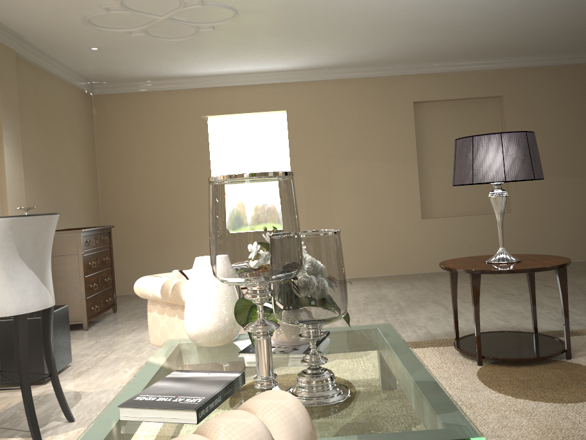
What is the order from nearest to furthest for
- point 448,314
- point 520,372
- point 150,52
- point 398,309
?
point 520,372
point 448,314
point 398,309
point 150,52

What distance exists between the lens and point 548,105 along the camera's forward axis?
6390 millimetres

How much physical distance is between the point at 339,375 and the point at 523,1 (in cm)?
403

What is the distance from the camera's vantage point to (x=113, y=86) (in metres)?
6.34

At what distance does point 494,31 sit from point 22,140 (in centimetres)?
429

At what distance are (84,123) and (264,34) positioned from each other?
7.85ft

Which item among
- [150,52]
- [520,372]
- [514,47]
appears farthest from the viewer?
[514,47]

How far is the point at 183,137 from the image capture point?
638cm

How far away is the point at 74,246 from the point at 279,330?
292cm

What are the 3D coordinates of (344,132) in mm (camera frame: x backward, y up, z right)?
(-6393, 996, 581)

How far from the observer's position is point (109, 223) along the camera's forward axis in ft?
21.0

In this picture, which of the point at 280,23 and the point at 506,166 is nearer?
the point at 506,166

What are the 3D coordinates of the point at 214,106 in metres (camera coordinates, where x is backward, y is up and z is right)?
(-6.37, 1.28, -0.88)

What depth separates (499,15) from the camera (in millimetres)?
4748

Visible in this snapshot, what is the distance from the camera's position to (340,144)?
21.0 ft

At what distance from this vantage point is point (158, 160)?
6393mm

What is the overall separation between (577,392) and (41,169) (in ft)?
14.4

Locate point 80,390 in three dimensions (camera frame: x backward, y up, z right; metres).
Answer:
(-3.04, -0.90, -1.12)

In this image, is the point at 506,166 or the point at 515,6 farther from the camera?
the point at 515,6

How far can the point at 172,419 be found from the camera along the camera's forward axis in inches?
64.7

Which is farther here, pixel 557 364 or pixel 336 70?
pixel 336 70

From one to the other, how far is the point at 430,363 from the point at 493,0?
2.94 meters

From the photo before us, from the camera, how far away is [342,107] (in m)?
6.38
